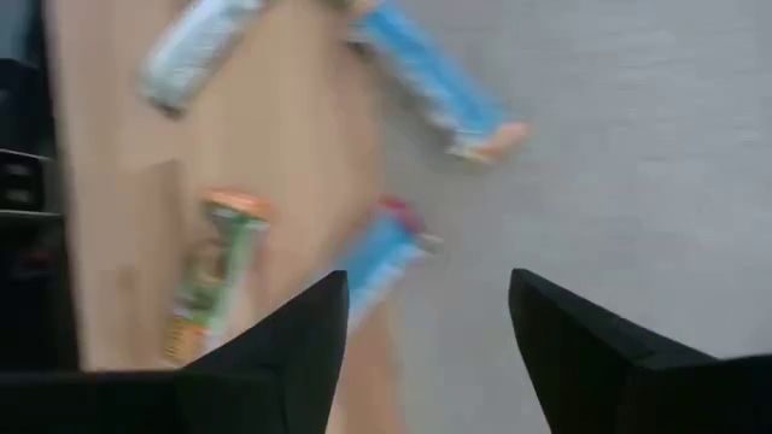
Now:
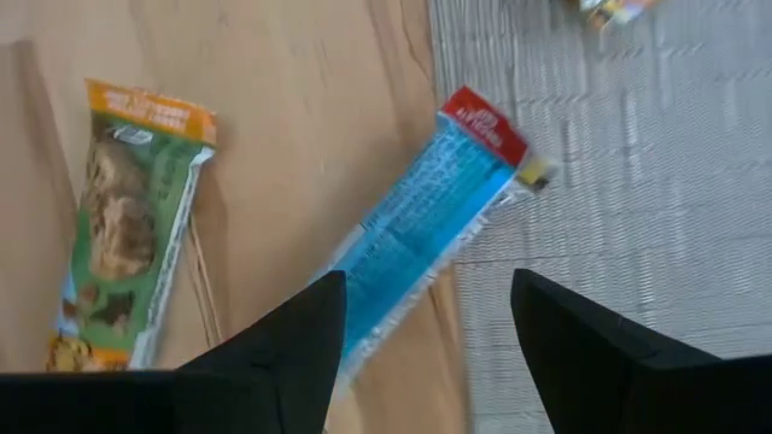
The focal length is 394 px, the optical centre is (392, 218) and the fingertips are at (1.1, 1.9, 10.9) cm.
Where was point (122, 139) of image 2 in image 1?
[219, 215]
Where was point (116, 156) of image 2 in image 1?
[217, 224]
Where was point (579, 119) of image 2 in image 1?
[458, 215]
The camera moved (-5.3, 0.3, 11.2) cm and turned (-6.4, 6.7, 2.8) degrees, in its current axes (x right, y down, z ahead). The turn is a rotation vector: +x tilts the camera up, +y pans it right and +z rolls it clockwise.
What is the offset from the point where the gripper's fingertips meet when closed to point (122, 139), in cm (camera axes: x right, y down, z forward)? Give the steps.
In image 1: (219, 215)
Lens distortion: small
Corrected for the turn = (219, 215) rotated by (6.4, -6.7, -2.8) degrees = (158, 179)
Disparity in y = 179 - 139 = 40 px
Pixels from centre = 179 - 218 = -39 px
Depth = (focal length · move down - pixels from centre · move ahead) / disparity = (394 · 0.3 - (-39) · 11.2) / 40 = (118.2 - (-436.8)) / 40 = 555 / 40 = 13.9 cm
Right of the camera ≈ -9.7 cm
Down from the camera ≈ -2.8 cm
From the fingertips = (right, down, depth) - fingertips = (-9.7, -2.8, 13.9) - (1.1, 1.9, 10.9) = (-10.8, -4.7, 3.0) cm
Between the fingers? no
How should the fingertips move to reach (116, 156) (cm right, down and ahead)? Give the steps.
In image 1: (217, 224)
Lens distortion: small
Corrected for the turn = (217, 224) rotated by (6.4, -6.7, -2.8) degrees = (157, 189)
Disparity in x = 157 - 116 = 41 px
Pixels from centre = 157 - 392 = -235 px
Depth = (focal length · move right - pixels from centre · move ahead) / disparity = (394 · (-5.3) - (-235) · 11.2) / 41 = (-2088.2 - (-2632)) / 41 = 543.8 / 41 = 13.3 cm
Right of the camera ≈ -9.5 cm
Down from the camera ≈ -2.1 cm
From the fingertips = (right, down, depth) - fingertips = (-9.5, -2.1, 13.3) - (1.1, 1.9, 10.9) = (-10.6, -4.0, 2.4) cm
Between the fingers? no
